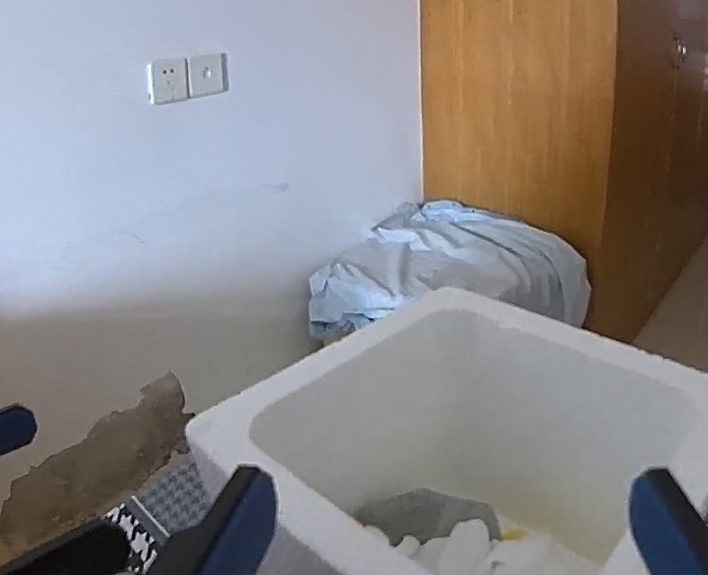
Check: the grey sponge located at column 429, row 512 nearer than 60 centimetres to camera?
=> yep
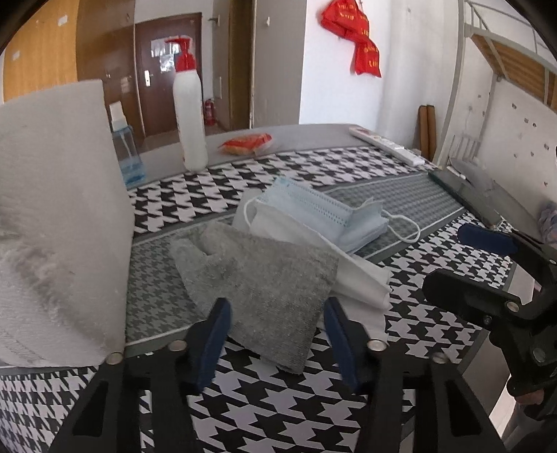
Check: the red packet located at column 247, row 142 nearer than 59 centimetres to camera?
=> yep
